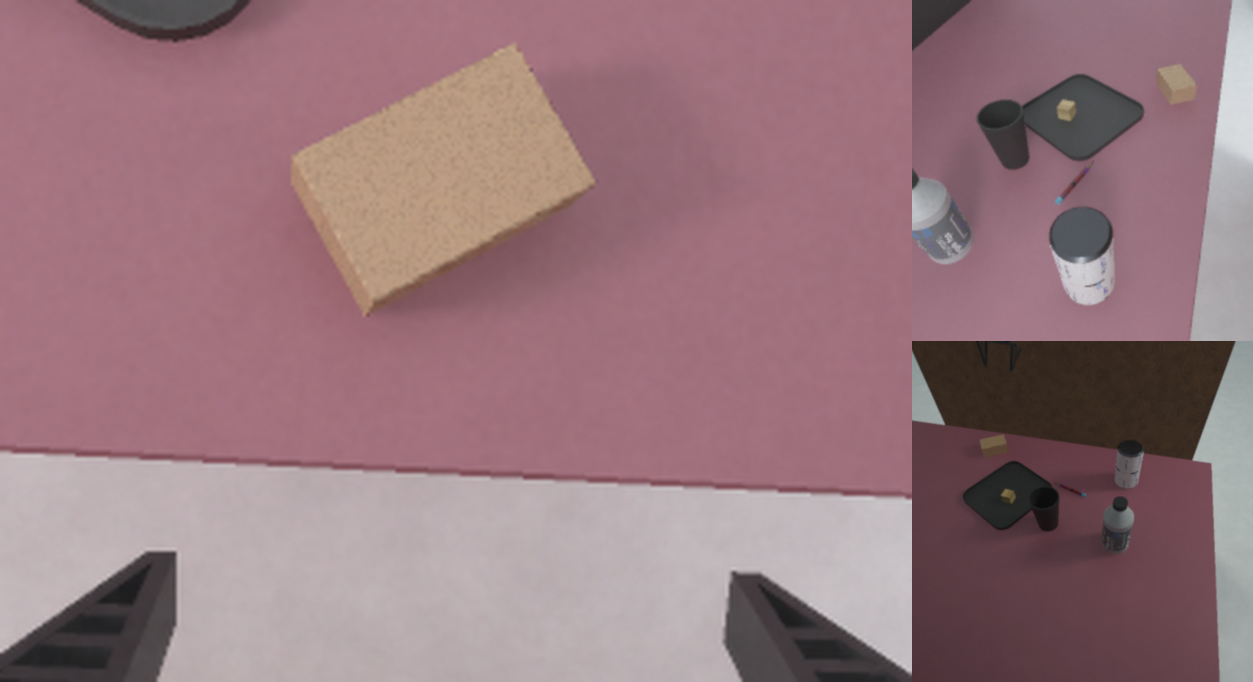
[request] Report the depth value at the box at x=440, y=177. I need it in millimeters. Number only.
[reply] 337
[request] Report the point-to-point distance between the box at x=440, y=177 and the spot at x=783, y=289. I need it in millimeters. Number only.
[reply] 124
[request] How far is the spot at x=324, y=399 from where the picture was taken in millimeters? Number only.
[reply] 360
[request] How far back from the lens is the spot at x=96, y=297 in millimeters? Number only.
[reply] 352
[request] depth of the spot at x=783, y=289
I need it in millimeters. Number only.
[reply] 385
